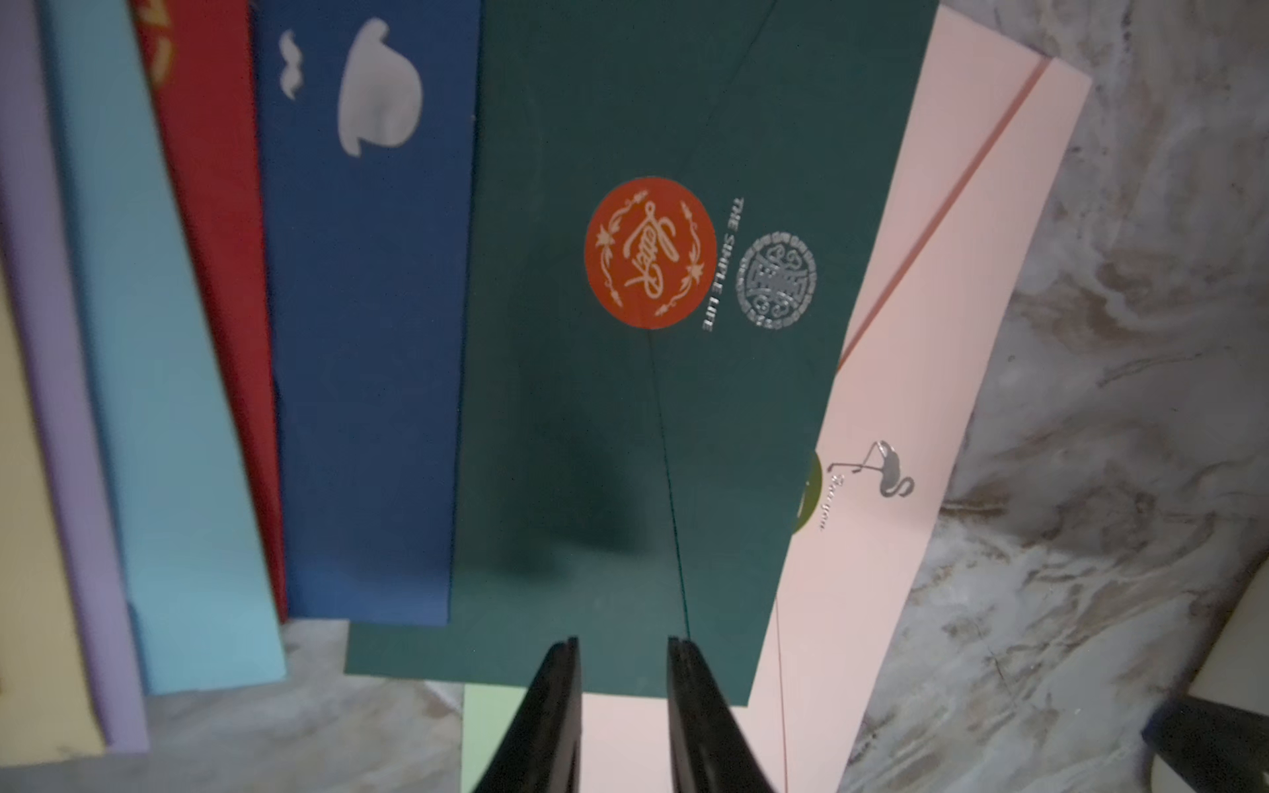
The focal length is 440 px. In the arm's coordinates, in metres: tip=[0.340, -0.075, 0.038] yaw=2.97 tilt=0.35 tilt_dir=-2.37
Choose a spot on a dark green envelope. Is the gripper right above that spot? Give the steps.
Dark green envelope: pixel (583, 413)
Spot straight below the gripper: (608, 591)
Offset right in the picture ≈ -0.006 m
Offset up in the picture ≈ 0.047 m
Picture right, in the arm's axes = (cos(yaw), sin(yaw)) = (cos(2.97), sin(2.97)) = (-0.985, 0.171)
Picture up, in the arm's axes = (-sin(yaw), cos(yaw)) = (-0.171, -0.985)
Move = offset right × picture right + offset up × picture up = -0.006 × (-0.985, 0.171) + 0.047 × (-0.171, -0.985) = (-0.002, -0.047) m
New position = tip + move = (0.340, -0.075) + (-0.002, -0.047) = (0.338, -0.122) m
Length of the move = √((-0.002)² + (-0.047)²) = 0.047 m
Lined up (within 0.02 m)? 0.047 ≥ 0.02, so no
